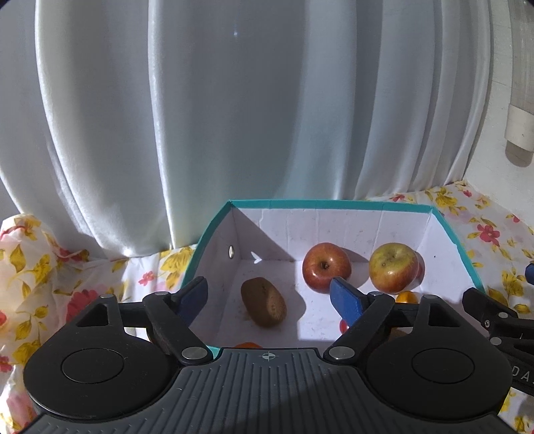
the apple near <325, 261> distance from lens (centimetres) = 30.3
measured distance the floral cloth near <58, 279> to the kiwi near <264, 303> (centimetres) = 37.2
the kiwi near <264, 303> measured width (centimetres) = 4.4
